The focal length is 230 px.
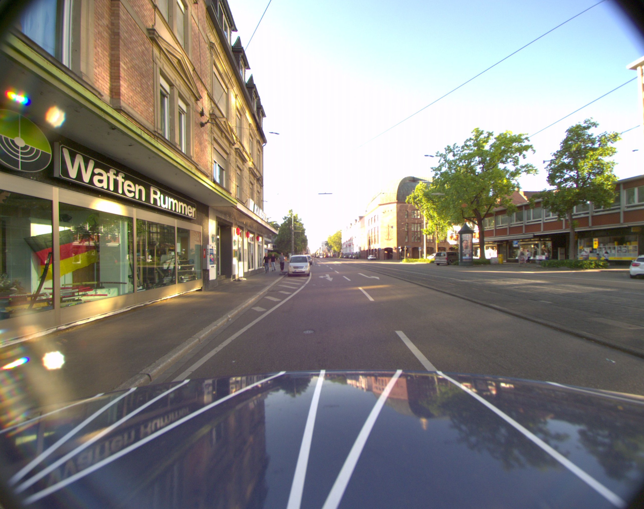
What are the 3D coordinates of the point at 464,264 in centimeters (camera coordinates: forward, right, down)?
(2784, 1735, 89)

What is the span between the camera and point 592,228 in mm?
23032

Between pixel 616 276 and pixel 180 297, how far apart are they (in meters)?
26.1

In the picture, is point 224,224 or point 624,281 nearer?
point 224,224

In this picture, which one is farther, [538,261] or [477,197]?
[477,197]

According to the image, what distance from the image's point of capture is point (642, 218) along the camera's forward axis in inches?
770

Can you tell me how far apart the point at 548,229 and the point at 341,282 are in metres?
29.4

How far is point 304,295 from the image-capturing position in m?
9.43

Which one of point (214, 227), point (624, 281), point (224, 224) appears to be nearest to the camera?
point (214, 227)

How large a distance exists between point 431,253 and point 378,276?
5835cm

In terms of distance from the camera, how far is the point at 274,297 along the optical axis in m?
9.10

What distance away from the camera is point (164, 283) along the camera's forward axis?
7.98 metres

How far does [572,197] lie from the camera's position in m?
20.0

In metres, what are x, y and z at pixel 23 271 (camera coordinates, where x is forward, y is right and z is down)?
(4.33, -5.73, 0.28)

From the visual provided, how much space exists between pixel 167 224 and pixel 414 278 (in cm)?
1254

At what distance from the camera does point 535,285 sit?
10516 mm

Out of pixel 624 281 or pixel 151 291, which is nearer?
pixel 151 291

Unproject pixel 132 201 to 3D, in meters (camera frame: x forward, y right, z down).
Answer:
(5.53, -4.68, -1.35)

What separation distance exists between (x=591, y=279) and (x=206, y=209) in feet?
72.8

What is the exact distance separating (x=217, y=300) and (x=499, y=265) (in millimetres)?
32828

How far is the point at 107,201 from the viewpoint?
16.3 ft

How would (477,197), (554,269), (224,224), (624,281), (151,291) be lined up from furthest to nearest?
(477,197) > (554,269) > (624,281) > (224,224) > (151,291)

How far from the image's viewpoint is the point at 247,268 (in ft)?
53.1
